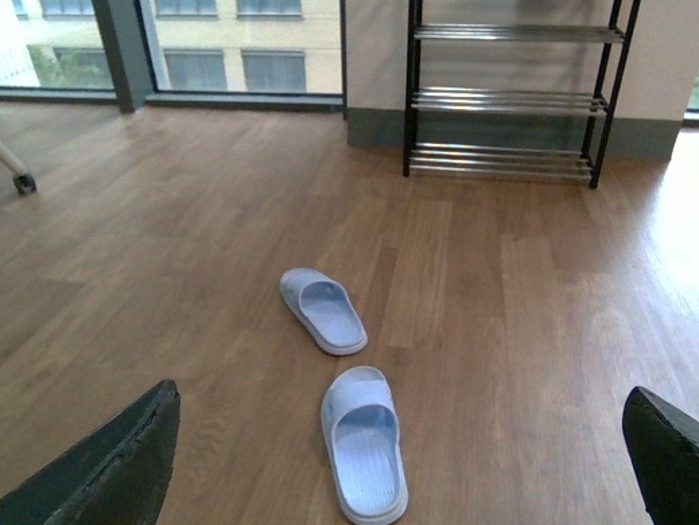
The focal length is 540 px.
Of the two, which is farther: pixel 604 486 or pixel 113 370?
pixel 113 370

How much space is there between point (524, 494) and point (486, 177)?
103.1 cm

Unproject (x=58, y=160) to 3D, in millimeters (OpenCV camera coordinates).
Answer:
(-908, -317, 1689)

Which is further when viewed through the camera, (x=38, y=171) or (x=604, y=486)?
(x=38, y=171)

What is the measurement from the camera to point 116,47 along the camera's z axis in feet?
6.440

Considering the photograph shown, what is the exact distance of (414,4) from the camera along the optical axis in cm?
132.1

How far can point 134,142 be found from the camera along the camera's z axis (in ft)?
6.001

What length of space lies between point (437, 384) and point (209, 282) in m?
0.507

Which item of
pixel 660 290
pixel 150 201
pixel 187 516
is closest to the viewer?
pixel 187 516

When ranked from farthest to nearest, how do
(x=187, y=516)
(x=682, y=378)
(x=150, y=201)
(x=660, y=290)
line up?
(x=150, y=201) → (x=660, y=290) → (x=682, y=378) → (x=187, y=516)

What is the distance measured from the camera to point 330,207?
4.469 feet

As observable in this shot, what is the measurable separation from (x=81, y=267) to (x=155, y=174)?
52.0 centimetres

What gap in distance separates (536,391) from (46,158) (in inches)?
63.80

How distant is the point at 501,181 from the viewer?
1491 millimetres

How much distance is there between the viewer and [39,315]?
3.228 feet

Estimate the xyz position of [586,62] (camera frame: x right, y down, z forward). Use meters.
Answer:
(0.639, -0.539, 1.442)

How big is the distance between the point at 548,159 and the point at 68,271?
4.281ft

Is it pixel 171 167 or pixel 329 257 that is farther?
pixel 171 167

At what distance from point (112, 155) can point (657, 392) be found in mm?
1623

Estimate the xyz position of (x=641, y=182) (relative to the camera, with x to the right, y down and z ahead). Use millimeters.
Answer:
(807, -221, 1466)

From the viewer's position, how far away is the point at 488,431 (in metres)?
0.731

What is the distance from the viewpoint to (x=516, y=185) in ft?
4.792

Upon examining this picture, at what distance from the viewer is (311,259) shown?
3.745 ft
